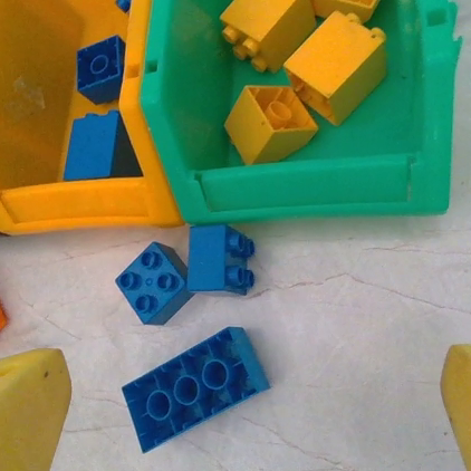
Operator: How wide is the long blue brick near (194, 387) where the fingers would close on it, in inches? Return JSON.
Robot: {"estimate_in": 1.2}
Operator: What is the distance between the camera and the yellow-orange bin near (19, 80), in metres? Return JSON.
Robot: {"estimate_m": 0.262}
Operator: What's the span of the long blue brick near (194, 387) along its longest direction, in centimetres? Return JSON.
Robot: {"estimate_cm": 6.7}
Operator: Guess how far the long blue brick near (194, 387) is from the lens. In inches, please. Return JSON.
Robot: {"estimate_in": 8.2}
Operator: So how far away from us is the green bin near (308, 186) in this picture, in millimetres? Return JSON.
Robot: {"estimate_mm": 191}
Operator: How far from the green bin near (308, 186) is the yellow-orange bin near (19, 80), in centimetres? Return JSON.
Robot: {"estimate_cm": 19.1}
